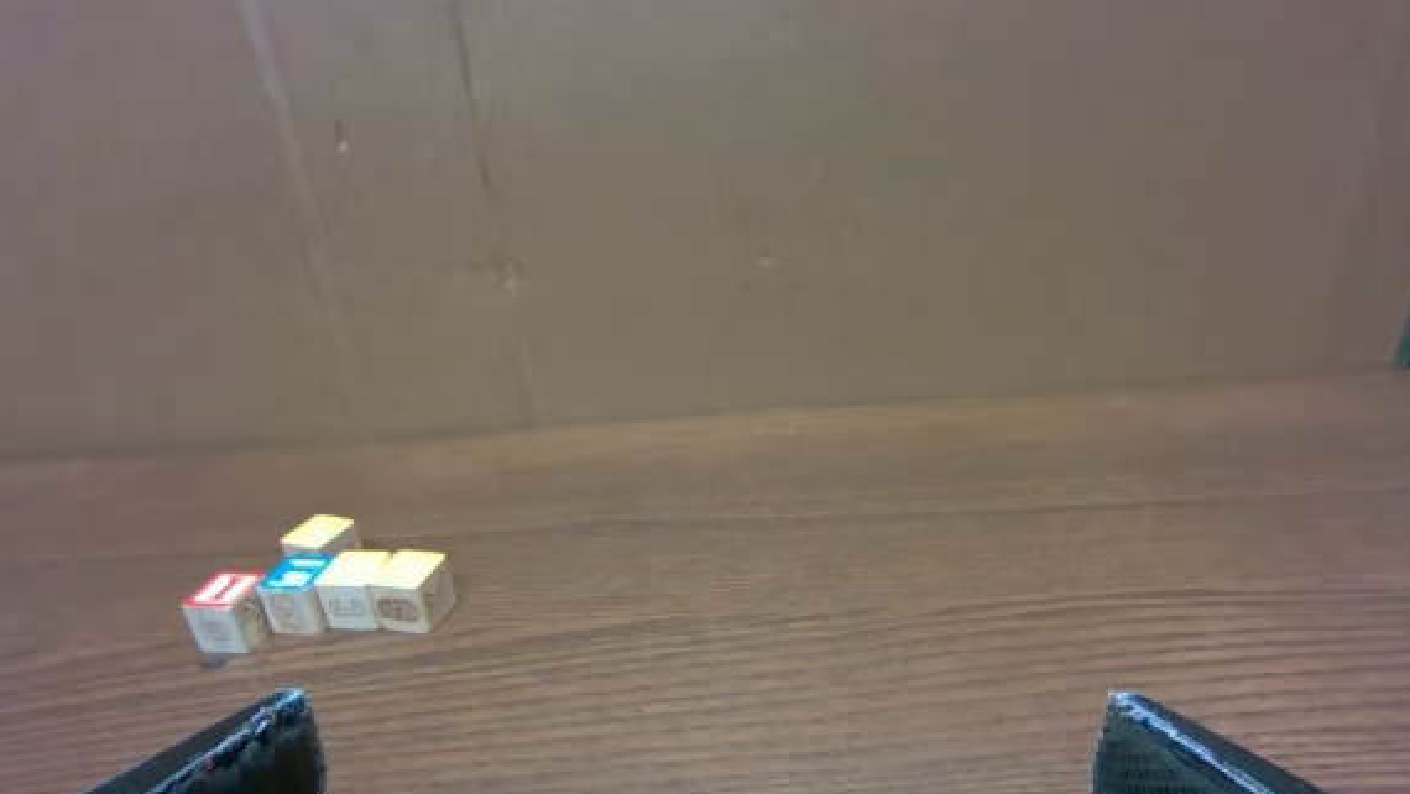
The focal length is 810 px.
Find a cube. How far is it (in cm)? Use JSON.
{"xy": [223, 609], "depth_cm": 40.5}
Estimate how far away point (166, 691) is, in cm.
39.4
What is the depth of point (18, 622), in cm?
46.0
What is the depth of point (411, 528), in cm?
51.6
